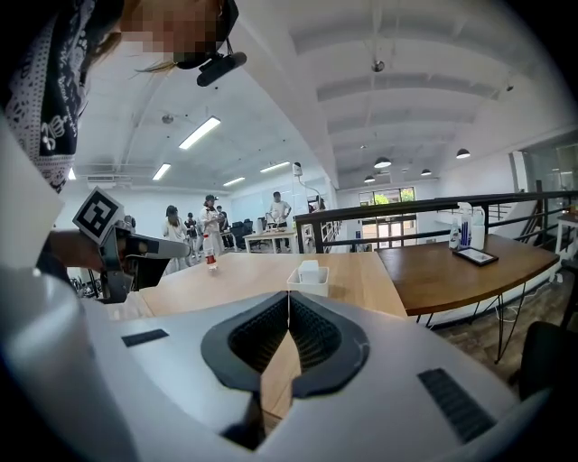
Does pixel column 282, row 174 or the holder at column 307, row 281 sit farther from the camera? The farther one is pixel column 282, row 174.
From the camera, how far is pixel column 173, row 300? Estimated at 15.8 in.
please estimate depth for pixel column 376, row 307 Roughly 11.6 in.
